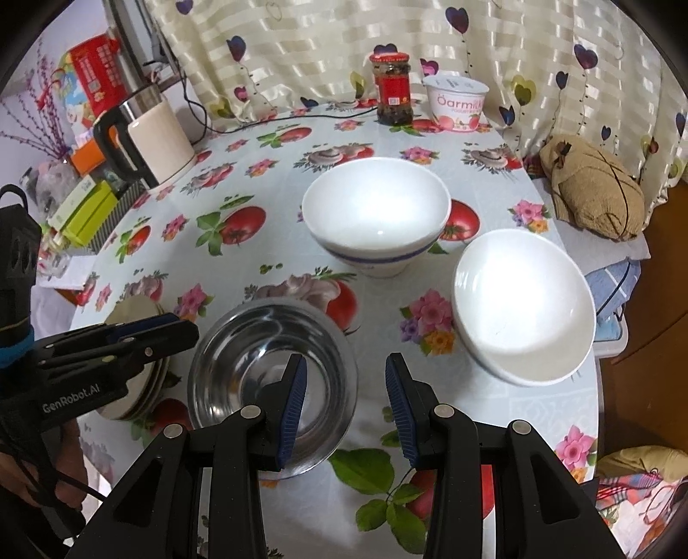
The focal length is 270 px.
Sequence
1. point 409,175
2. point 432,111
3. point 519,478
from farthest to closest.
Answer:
point 432,111
point 409,175
point 519,478

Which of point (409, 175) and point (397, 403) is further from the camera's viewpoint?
point (409, 175)

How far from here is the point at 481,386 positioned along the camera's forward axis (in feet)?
0.55

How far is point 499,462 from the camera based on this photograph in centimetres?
6.0

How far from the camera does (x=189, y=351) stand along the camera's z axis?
0.744 feet

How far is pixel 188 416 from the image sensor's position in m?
0.19

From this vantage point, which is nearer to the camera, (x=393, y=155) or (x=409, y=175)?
(x=409, y=175)

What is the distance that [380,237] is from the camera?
0.760ft

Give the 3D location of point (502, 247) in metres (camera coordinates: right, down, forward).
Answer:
(0.114, -0.032, 0.163)

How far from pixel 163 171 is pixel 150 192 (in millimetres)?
69

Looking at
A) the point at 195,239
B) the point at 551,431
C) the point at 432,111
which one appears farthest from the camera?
the point at 432,111

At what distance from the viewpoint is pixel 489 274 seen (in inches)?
6.74

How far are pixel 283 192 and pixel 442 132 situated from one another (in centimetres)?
28.4

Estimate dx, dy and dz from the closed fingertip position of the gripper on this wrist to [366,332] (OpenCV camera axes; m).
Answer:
(0.017, -0.005, 0.079)

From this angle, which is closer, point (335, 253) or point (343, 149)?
point (335, 253)

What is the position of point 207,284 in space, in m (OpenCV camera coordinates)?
(-0.152, -0.009, 0.267)

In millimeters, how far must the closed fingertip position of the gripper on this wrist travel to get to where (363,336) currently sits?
79

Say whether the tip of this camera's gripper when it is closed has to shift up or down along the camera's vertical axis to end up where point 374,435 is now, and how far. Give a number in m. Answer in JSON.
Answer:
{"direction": "down", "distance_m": 0.064}

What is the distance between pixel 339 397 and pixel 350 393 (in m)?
0.02

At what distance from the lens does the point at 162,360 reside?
20.6 centimetres

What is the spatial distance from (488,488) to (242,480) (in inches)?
6.85

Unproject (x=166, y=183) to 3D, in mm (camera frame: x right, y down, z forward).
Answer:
(-379, -233, 440)

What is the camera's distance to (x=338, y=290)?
23.3cm

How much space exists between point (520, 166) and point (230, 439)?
16.22 inches

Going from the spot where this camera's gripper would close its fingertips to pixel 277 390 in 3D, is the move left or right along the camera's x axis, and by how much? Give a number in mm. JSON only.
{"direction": "left", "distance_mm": 25}

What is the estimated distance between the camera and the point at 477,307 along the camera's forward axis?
181mm

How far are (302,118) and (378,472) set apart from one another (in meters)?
0.61
